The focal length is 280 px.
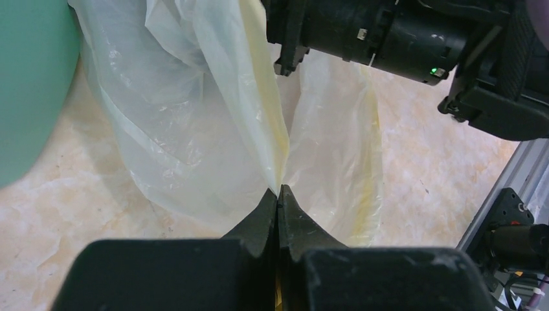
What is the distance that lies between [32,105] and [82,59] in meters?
0.074

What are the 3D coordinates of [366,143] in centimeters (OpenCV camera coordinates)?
(11.4, -1.6, 36.7)

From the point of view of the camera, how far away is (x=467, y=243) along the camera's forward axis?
39.1 cm

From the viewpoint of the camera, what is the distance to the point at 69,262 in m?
0.227

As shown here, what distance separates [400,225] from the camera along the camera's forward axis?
1.176 ft

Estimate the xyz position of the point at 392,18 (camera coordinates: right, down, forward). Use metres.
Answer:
(0.072, -0.087, 0.177)

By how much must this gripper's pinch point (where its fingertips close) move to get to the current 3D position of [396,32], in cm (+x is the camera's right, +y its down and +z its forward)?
(7.5, -9.8, 2.8)

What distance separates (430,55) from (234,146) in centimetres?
19.6

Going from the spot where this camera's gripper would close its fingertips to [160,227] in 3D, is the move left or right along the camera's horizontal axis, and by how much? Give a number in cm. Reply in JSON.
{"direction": "left", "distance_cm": 11.0}

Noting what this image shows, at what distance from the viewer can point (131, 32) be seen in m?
0.253

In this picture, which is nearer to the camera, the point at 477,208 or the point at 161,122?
the point at 161,122

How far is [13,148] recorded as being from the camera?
207mm

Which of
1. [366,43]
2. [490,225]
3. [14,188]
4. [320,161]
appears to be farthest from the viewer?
[490,225]

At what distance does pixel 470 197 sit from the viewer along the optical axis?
0.417 metres

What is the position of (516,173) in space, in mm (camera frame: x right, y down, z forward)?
(401, 31, 468)

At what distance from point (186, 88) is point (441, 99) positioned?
0.390 m

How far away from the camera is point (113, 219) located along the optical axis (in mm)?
245

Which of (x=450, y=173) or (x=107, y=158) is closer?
(x=107, y=158)

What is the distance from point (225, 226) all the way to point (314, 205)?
10.5 cm

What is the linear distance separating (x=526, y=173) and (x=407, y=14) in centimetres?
47.6

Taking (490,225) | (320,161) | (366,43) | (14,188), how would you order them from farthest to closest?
(490,225), (320,161), (14,188), (366,43)

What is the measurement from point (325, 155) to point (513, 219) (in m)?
0.331

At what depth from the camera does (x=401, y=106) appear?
16.01 inches

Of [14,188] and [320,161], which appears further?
[320,161]

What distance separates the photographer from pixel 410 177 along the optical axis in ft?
1.256

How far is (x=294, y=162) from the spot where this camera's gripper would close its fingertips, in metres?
0.174

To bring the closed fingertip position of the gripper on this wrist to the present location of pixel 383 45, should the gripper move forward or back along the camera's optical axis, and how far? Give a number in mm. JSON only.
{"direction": "forward", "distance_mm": 36}
